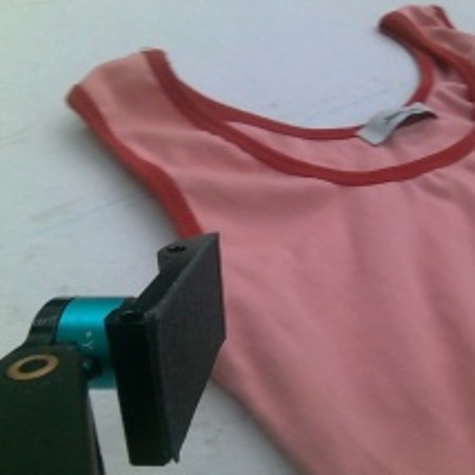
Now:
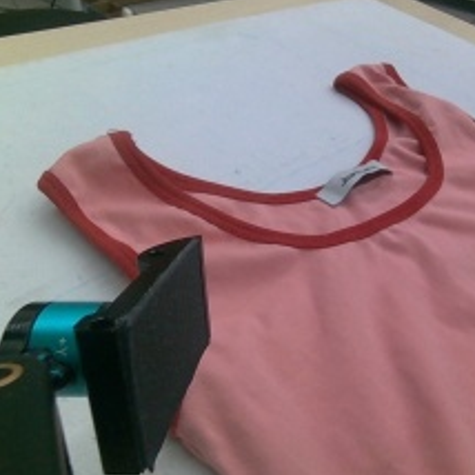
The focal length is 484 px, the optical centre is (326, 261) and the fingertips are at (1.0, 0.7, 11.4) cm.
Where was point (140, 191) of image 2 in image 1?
[172, 113]
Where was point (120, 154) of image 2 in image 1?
[154, 73]
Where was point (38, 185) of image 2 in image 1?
[67, 100]
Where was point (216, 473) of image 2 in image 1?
[241, 403]
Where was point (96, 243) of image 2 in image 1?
[125, 163]
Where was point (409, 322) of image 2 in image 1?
[451, 268]
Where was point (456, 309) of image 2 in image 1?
out of view
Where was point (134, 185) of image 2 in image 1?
[166, 107]
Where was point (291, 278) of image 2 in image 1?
[328, 213]
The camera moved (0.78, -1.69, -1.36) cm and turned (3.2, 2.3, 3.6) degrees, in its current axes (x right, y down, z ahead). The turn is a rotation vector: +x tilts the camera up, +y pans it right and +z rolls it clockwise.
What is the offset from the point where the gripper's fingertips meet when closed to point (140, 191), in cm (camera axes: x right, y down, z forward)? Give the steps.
In image 1: (172, 113)
Lens distortion: small
With the camera's turn undone = (172, 113) rotated by (-3.2, -2.3, -3.6) degrees = (145, 151)
Parallax in y = 151 - 191 = -40 px
Pixels from centre = 151 - 261 = -110 px
Depth = (focal length * move down - pixels from centre * move ahead) / parallax = (484 * (-1.69) - (-110) * (-1.36)) / (-40) = (-817.96 - 149.6) / (-40) = -967.56 / (-40) = 24.2 cm
Right of the camera = (x - centre x) * depth / focal length = (140 - 326) * 24.2 / 484 = -9.3 cm
Down from the camera = (y - centre y) * depth / focal length = (191 - 261) * 24.2 / 484 = -3.5 cm
Offset = (right, down, depth) - fingertips = (-9.3, -3.5, 24.2) - (1.0, 0.7, 11.4) = (-10.3, -4.2, 12.8) cm
Would closing now pinch that exact spot? no
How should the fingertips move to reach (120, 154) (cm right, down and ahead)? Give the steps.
In image 1: (154, 73)
Lens distortion: small
With the camera's turn undone = (154, 73) rotated by (-3.2, -2.3, -3.6) degrees = (125, 112)
Parallax in y = 112 - 154 = -42 px
Pixels from centre = 112 - 261 = -149 px
Depth = (focal length * move down - pixels from centre * move ahead) / parallax = (484 * (-1.69) - (-149) * (-1.36)) / (-42) = (-817.96 - 202.64) / (-42) = -1020.6 / (-42) = 24.3 cm
Right of the camera = (x - centre x) * depth / focal length = (120 - 326) * 24.3 / 484 = -10.3 cm
Down from the camera = (y - centre y) * depth / focal length = (154 - 261) * 24.3 / 484 = -5.4 cm
Offset = (right, down, depth) - fingertips = (-10.3, -5.4, 24.3) - (1.0, 0.7, 11.4) = (-11.3, -6.1, 12.9) cm
Would closing now pinch that exact spot? no
